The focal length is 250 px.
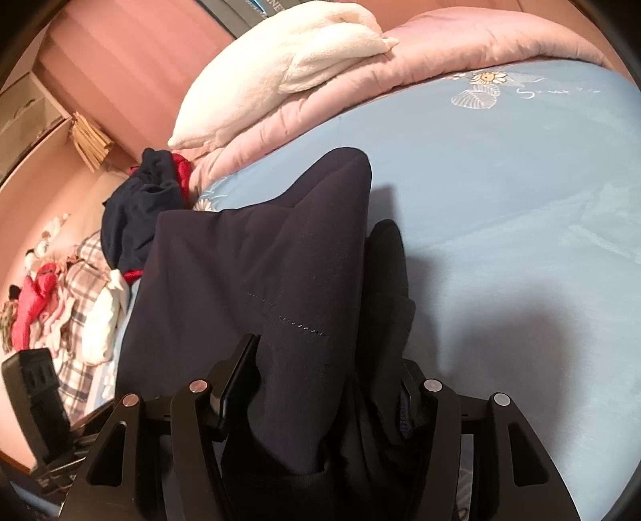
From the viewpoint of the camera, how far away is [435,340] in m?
0.115

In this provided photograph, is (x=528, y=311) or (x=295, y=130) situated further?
(x=295, y=130)

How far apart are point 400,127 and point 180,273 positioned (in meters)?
0.275

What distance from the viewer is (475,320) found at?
10.7cm

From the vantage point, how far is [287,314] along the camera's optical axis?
0.297ft

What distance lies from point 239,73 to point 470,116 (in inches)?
15.27

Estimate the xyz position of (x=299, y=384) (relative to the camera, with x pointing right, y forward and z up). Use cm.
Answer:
(-0.7, 7.6, -3.6)

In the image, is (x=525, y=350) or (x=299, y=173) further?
(x=299, y=173)

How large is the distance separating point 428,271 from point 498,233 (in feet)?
0.171

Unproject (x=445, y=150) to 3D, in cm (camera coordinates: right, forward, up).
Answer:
(11.3, 18.1, 11.3)

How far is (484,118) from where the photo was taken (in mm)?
170

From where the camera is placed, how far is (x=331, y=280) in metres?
0.092

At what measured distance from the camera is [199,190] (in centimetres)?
49.3

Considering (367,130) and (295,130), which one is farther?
(295,130)

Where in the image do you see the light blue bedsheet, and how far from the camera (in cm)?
(501, 209), 12.5 cm

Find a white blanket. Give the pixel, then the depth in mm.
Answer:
(289, 68), 304 mm

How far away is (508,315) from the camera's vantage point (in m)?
0.097

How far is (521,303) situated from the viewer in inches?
3.74

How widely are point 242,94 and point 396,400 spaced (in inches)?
19.22
